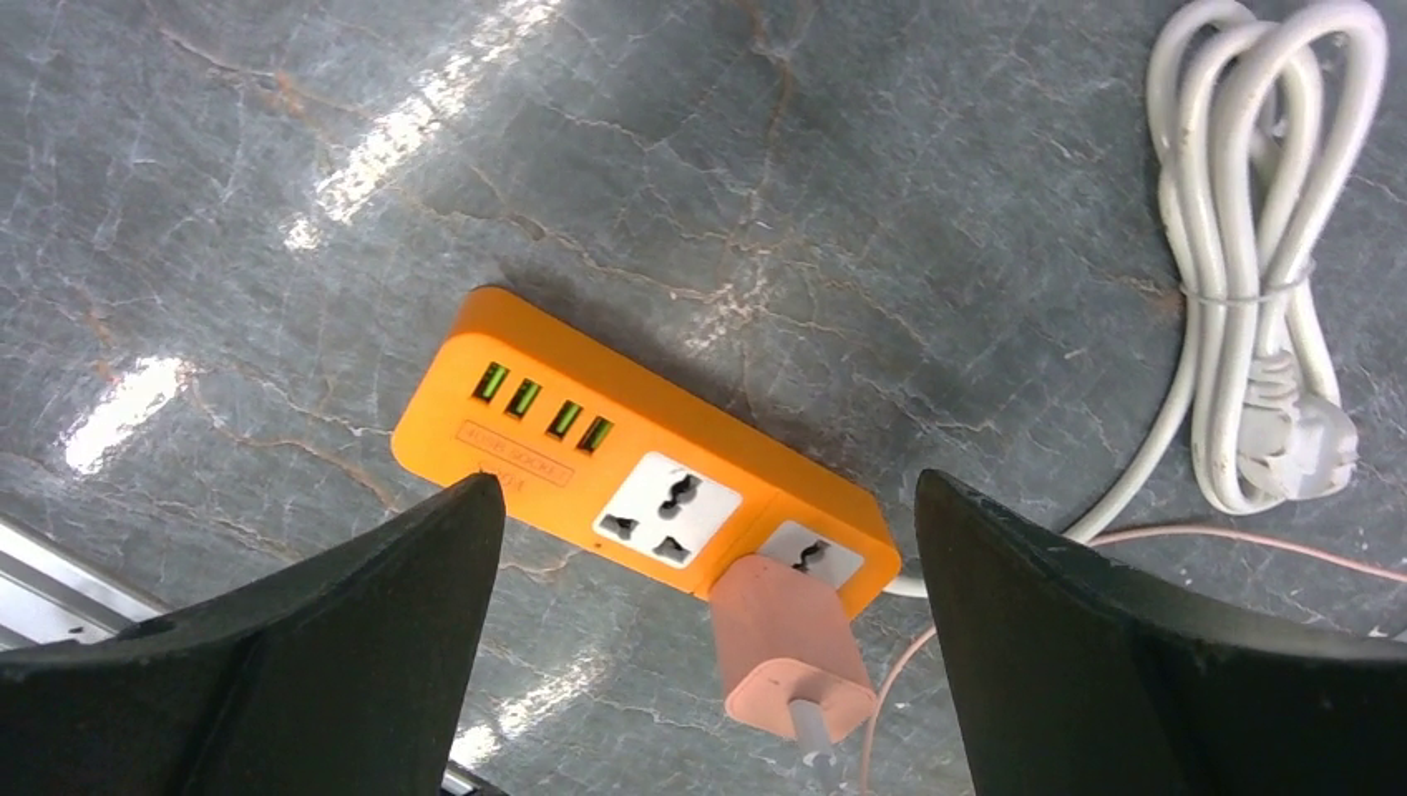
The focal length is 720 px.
> How far should the jaws open to grab the orange socket strip at (628, 465) in inches?
2.2in.
> From this vantage point, how far off is the orange socket strip at (628, 465) in inches?
8.0in.
